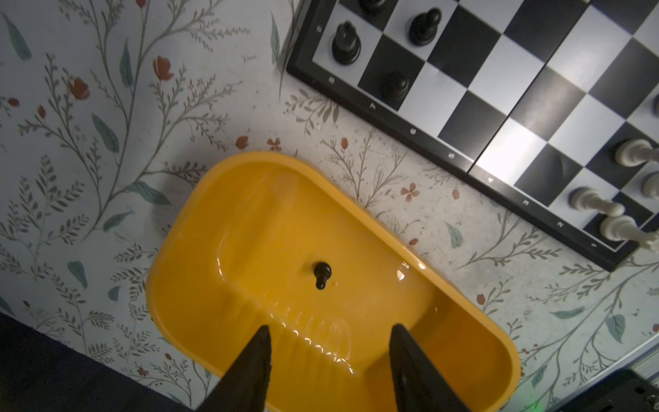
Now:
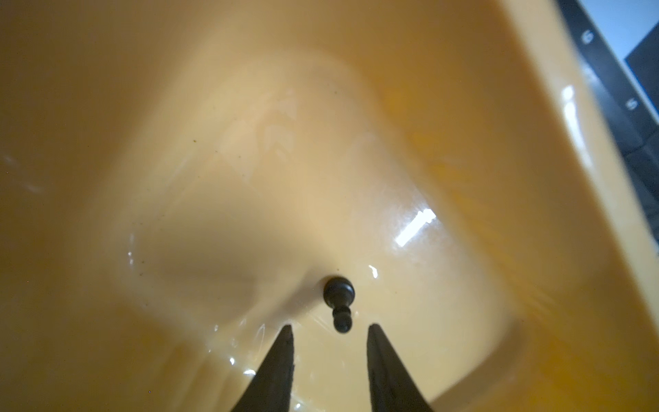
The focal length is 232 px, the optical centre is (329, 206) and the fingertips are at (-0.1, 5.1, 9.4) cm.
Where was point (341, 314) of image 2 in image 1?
[320, 280]
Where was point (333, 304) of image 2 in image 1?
[317, 275]
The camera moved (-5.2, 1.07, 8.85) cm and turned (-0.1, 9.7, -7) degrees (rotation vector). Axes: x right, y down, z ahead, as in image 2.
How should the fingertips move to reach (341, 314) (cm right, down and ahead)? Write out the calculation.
In image 1: (320, 280)
Lens distortion: small
Corrected for the turn = (320, 280) rotated by (0.1, -9.7, 7) degrees = (271, 277)
Shift in x = 271 - 341 = -70 px
Pixels from centre = 271 - 329 = -58 px
Depth = (focal length * move right - pixels from centre * move ahead) / shift = (232 * (-5.2) - (-58) * 8.85) / (-70) = (-1206.4 - (-513.3)) / (-70) = -693.1 / (-70) = 9.9 cm
Right of the camera ≈ 0.5 cm
Down from the camera ≈ 4.3 cm
Offset = (right, down, depth) - fingertips = (0.5, 4.3, 9.9) - (-0.1, 5.1, 9.4) = (0.6, -0.8, 0.5) cm
Between the fingers? maybe
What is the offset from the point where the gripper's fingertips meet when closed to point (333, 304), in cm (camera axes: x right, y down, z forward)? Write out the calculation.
In image 1: (317, 275)
Lens distortion: small
Corrected for the turn = (317, 275) rotated by (0.1, -9.7, 7) degrees = (268, 272)
Shift in x = 268 - 333 = -65 px
Pixels from centre = 268 - 329 = -61 px
Depth = (focal length * move right - pixels from centre * move ahead) / shift = (232 * (-5.2) - (-61) * 8.85) / (-65) = (-1206.4 - (-539.85)) / (-65) = -666.55 / (-65) = 10.3 cm
Right of the camera ≈ 0.1 cm
Down from the camera ≈ 4.1 cm
Offset = (right, down, depth) - fingertips = (0.1, 4.1, 10.3) - (-0.1, 5.1, 9.4) = (0.2, -1.0, 0.9) cm
Between the fingers? maybe
